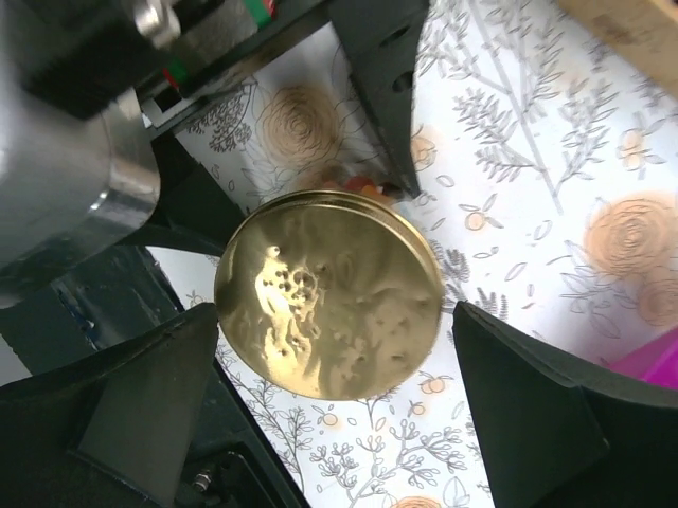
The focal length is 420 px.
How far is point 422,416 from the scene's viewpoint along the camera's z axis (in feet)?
0.824

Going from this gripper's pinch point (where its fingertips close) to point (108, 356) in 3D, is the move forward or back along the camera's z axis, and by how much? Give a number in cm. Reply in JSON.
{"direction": "back", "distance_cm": 5.6}

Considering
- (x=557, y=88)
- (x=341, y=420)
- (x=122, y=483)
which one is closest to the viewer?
(x=122, y=483)

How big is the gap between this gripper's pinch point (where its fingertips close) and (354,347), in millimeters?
15

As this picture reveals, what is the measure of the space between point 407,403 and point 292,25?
0.216 meters

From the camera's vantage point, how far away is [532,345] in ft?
0.329

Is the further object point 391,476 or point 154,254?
point 391,476

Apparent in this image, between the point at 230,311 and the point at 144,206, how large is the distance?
0.312 feet

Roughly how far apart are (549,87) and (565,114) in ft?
0.048

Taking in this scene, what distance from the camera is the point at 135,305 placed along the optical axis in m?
0.248

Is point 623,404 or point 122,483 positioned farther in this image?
point 122,483

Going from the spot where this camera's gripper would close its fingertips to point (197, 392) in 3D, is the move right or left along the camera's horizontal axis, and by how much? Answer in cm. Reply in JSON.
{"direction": "left", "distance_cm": 4.2}

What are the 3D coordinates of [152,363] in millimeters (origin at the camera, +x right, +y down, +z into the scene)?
(-44, 25, 97)

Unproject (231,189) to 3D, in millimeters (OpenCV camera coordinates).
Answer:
(-56, -36, 216)

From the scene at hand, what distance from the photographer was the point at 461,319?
0.456ft

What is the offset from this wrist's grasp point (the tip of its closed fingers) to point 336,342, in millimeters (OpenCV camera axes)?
(0, 11, 3)

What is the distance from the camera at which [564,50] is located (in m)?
0.180

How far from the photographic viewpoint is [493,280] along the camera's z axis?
0.716 feet

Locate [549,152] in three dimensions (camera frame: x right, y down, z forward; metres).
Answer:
(0.099, -0.050, 0.195)

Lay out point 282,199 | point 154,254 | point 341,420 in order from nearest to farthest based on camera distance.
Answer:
point 282,199 < point 154,254 < point 341,420

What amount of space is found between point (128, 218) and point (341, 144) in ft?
0.506

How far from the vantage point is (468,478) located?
26.4cm

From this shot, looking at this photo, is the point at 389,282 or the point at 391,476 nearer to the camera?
the point at 389,282

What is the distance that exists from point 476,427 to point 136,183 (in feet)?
0.373

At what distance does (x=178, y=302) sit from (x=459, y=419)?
0.596 feet

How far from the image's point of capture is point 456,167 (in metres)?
0.201

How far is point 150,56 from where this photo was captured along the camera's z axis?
50 mm
